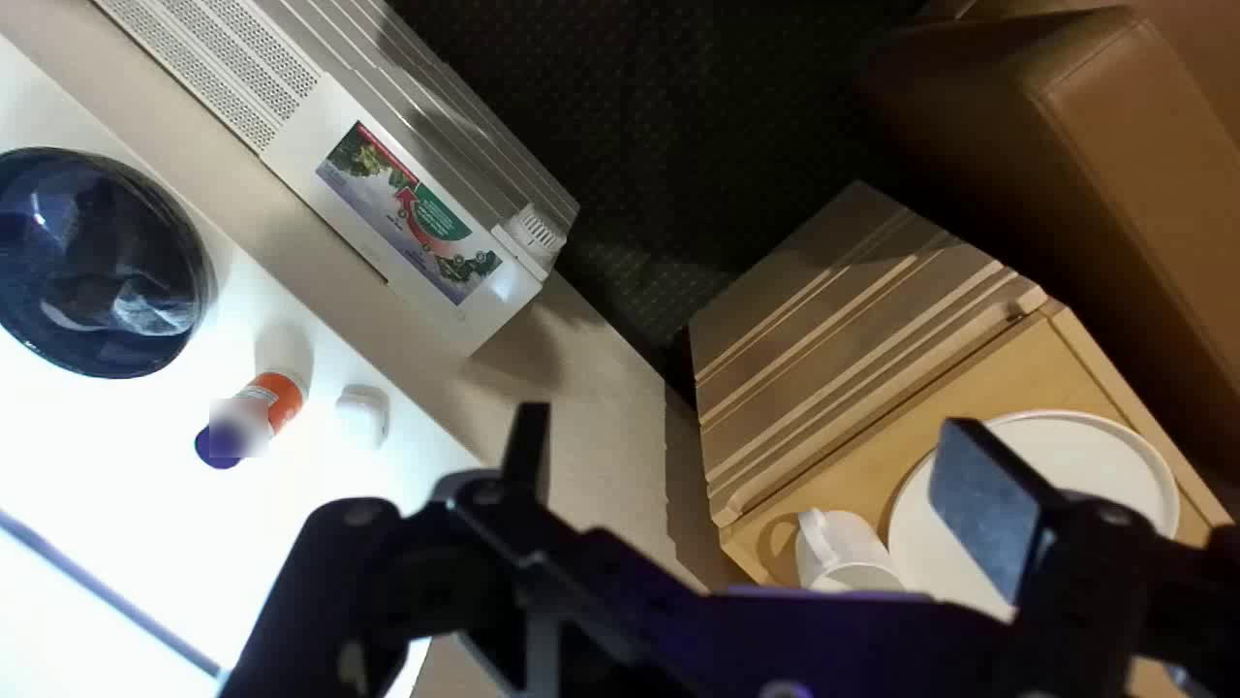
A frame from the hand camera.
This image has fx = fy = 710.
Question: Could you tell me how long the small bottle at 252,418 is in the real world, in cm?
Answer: About 11.2cm

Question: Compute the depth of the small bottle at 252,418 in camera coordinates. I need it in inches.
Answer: About 22.1in

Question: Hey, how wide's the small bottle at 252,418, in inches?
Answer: About 1.7in

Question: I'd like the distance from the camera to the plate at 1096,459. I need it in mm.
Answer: About 656mm

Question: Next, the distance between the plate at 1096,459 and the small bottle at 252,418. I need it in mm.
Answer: About 736mm

